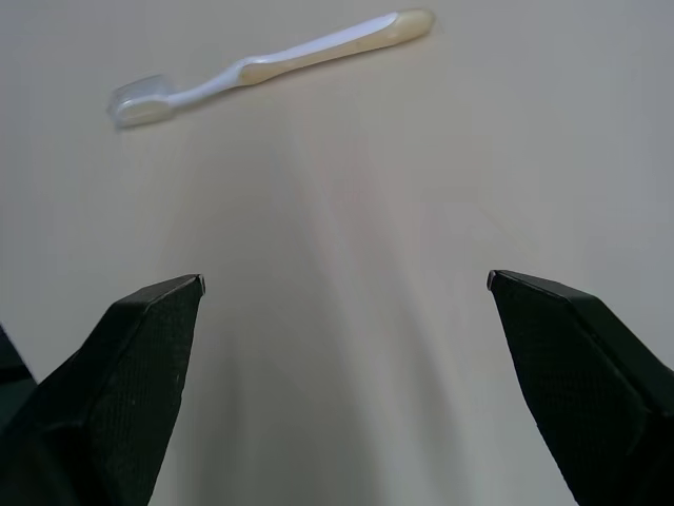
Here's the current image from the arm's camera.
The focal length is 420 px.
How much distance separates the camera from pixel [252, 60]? 243 millimetres
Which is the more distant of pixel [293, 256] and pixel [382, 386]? pixel [293, 256]
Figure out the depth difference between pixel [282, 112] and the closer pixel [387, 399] 71 millimetres
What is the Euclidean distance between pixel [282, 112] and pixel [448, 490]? 202 millimetres
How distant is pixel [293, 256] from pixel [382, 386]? 72 millimetres
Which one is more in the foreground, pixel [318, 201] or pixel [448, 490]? pixel [448, 490]
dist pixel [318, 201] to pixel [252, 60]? 101 millimetres
